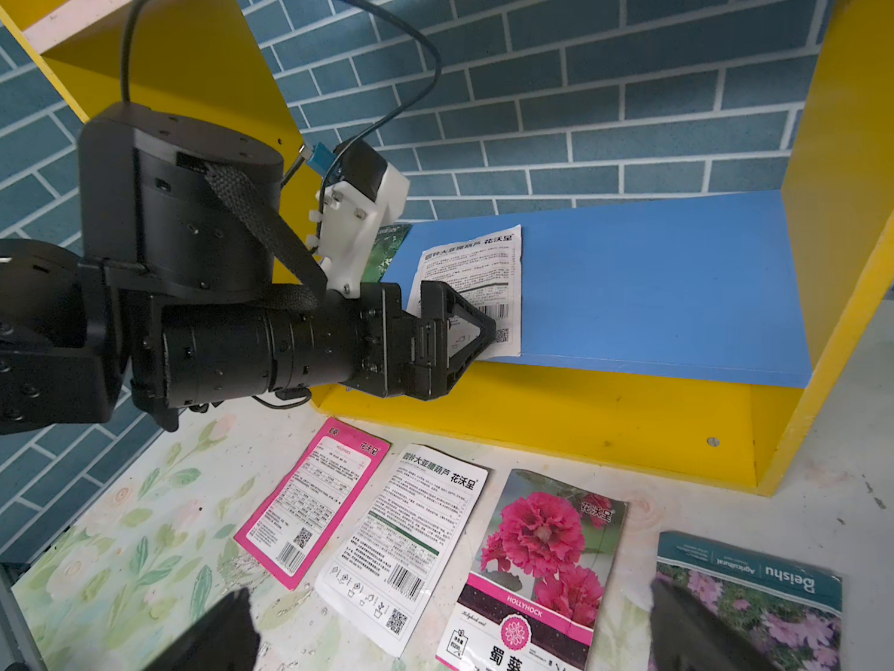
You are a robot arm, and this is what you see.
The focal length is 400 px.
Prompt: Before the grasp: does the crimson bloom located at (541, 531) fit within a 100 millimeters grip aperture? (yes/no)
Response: yes

